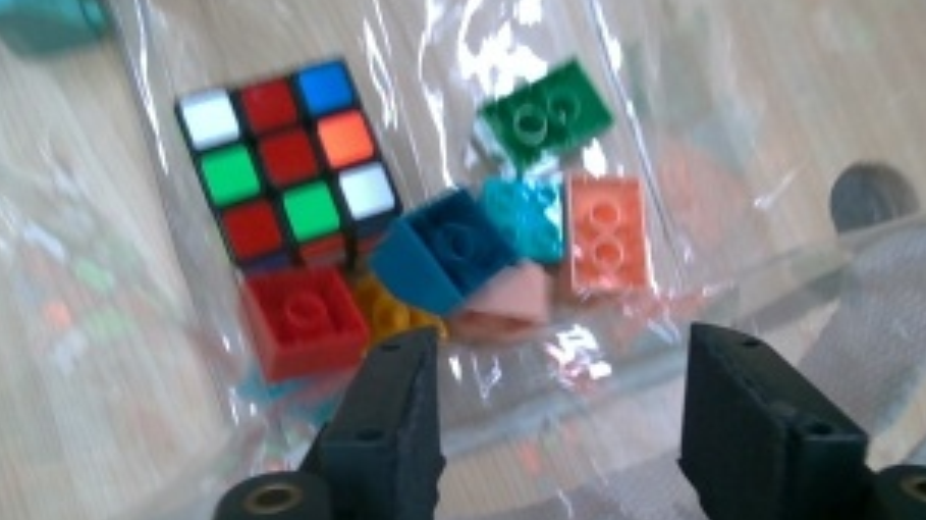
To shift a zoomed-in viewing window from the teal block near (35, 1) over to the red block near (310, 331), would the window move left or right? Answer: Right
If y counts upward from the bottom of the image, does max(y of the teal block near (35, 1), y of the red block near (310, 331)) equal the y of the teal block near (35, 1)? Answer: Yes
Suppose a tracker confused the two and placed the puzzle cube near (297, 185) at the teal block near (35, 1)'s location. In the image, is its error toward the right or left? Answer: Left
